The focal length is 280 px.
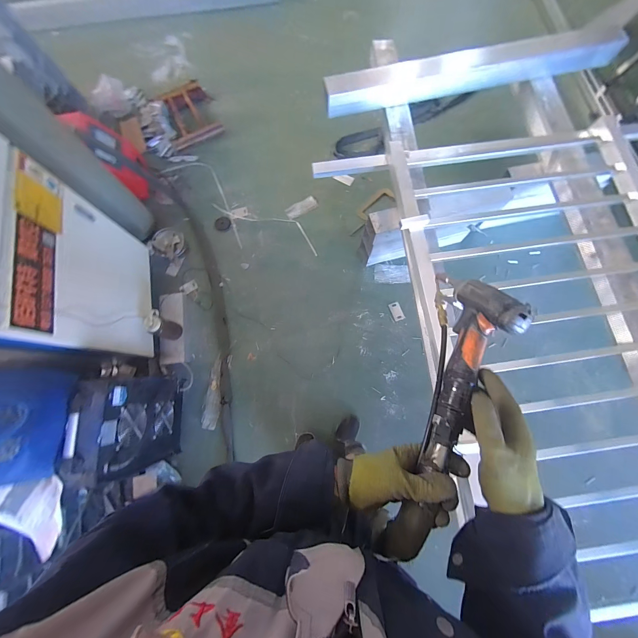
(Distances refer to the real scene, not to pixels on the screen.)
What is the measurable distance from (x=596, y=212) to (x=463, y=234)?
469 millimetres

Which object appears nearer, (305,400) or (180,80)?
(305,400)

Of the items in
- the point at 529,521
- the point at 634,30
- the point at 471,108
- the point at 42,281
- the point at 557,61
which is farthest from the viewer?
the point at 471,108

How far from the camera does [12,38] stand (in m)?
1.11

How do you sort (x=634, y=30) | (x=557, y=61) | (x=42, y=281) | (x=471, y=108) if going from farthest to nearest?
(x=471, y=108) > (x=634, y=30) > (x=557, y=61) > (x=42, y=281)

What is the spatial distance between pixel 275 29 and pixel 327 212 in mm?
1231

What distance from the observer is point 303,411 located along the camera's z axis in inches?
51.38

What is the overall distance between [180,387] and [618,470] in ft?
5.68

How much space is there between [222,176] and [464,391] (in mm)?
1571

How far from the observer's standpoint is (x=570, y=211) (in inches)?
43.48

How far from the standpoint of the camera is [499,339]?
4.444 ft

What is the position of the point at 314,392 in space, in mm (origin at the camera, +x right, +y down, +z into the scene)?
(-21, 348, 1330)

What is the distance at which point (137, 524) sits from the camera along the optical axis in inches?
9.86

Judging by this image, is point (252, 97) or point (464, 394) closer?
point (464, 394)

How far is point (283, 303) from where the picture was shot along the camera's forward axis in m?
1.40

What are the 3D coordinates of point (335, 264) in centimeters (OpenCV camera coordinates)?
(8.1, -27.6, 143.1)

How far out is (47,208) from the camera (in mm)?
807

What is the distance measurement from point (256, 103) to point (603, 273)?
175.9cm

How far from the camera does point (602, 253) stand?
1022 mm

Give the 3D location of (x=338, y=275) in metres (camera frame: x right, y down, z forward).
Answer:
(0.099, -0.220, 1.422)

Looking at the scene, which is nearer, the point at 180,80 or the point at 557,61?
the point at 557,61

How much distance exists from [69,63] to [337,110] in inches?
51.53

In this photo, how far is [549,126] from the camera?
1136mm
